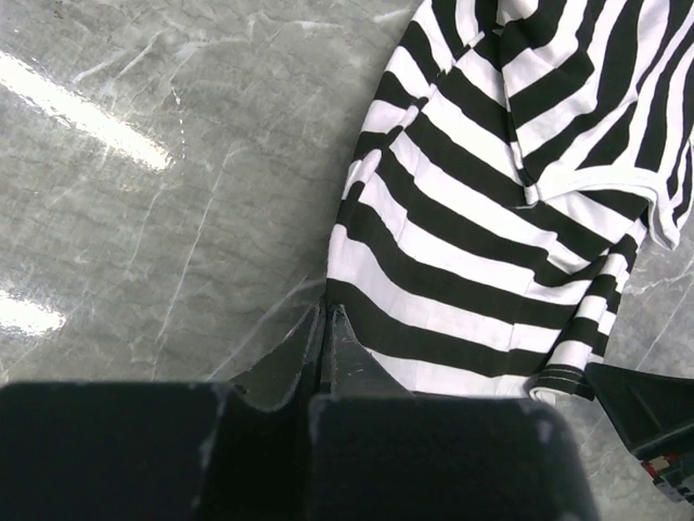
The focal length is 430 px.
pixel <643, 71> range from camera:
295 mm.
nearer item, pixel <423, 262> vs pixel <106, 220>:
Pixel <106, 220>.
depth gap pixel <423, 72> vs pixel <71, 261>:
56 mm.
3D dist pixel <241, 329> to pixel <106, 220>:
78 mm.
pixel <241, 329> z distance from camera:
212 mm.
